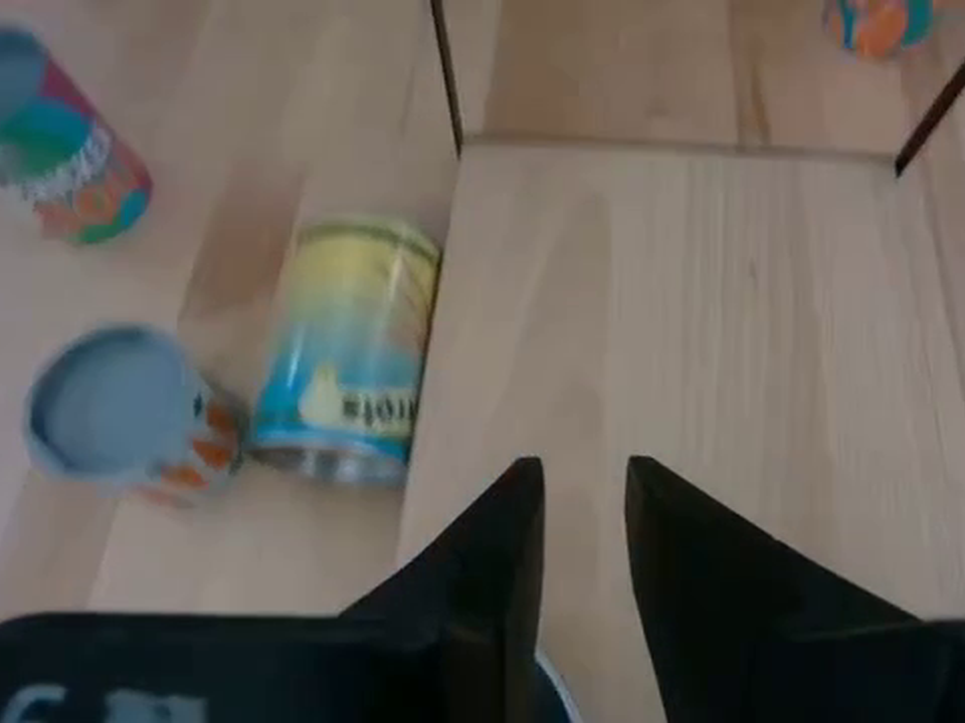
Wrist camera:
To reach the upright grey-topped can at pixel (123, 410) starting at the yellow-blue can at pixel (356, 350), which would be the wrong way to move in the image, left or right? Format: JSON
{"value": "right"}

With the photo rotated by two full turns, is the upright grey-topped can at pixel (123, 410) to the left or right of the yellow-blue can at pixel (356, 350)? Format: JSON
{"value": "left"}

